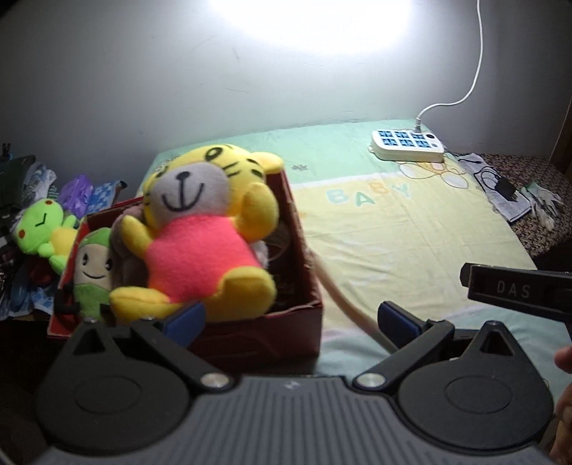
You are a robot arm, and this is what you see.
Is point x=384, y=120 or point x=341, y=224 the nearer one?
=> point x=341, y=224
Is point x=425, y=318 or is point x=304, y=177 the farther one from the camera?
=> point x=304, y=177
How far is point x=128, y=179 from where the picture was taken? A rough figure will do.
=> 69 centimetres
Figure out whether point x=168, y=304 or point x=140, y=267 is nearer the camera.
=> point x=168, y=304
